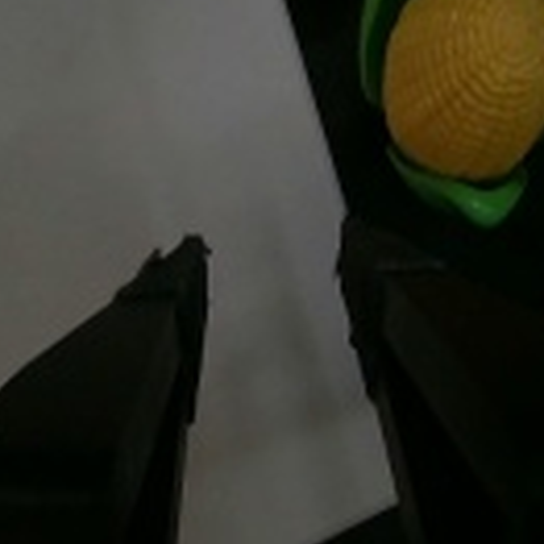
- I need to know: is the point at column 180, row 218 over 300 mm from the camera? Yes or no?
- no
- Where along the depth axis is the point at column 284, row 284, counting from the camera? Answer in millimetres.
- I'd estimate 193 mm.
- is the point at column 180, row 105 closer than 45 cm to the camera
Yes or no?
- yes
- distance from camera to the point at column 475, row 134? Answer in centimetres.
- Roughly 14.7 cm.
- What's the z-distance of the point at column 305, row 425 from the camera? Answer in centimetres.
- Its depth is about 19.4 cm.
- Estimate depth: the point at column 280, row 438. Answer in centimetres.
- That's 19.4 cm.
